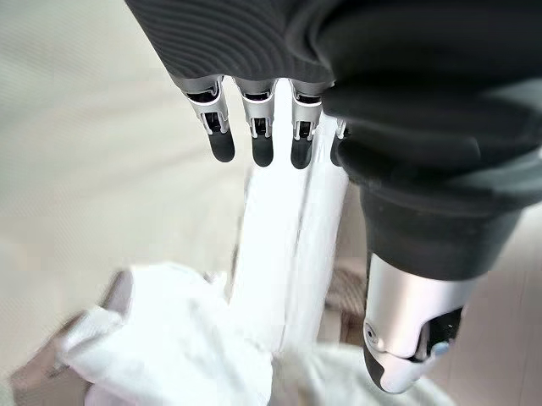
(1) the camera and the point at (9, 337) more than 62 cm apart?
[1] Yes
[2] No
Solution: [2] No
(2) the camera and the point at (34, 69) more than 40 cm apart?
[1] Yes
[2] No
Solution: [2] No
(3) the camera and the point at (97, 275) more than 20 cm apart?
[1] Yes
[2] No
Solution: [1] Yes
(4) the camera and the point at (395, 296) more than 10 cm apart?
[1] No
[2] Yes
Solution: [1] No
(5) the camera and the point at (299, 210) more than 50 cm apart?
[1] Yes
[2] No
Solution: [1] Yes
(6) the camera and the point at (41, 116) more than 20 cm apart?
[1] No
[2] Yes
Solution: [2] Yes
